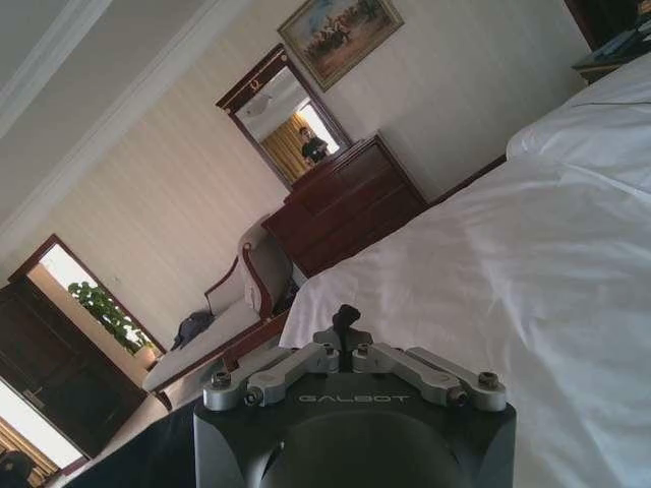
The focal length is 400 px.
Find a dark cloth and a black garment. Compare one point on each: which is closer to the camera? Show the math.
Dark cloth: pixel (199, 320), depth ≈ 394.7 cm
Black garment: pixel (310, 149), depth ≈ 345.8 cm
Depths: 345.8 < 394.7
Closer: black garment
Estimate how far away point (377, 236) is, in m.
3.147
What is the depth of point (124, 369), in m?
4.957
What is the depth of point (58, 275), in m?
4.675
